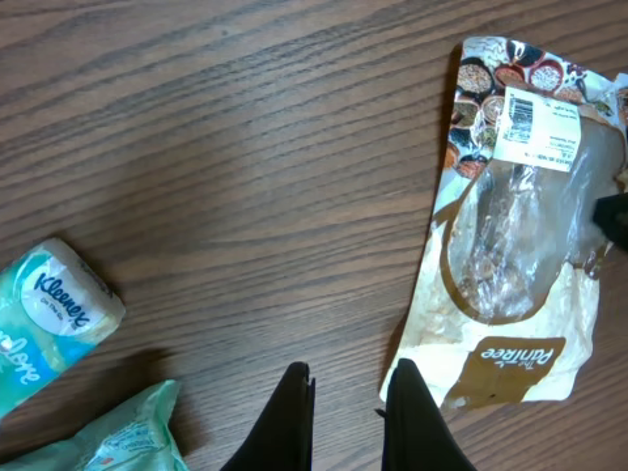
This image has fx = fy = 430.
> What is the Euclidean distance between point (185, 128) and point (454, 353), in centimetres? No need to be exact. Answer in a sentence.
The straight-line distance between point (185, 128) and point (454, 353) is 21 cm.
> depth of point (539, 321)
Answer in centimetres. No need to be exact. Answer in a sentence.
Point (539, 321) sits 28 cm from the camera.
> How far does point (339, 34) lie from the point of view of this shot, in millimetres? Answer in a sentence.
Seen from the camera, point (339, 34) lies at a depth of 226 mm.
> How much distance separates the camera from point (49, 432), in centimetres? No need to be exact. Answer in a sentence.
The z-distance from the camera to point (49, 432) is 24 cm.
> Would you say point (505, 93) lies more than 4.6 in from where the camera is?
Yes.
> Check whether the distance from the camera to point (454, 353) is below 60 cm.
Yes.
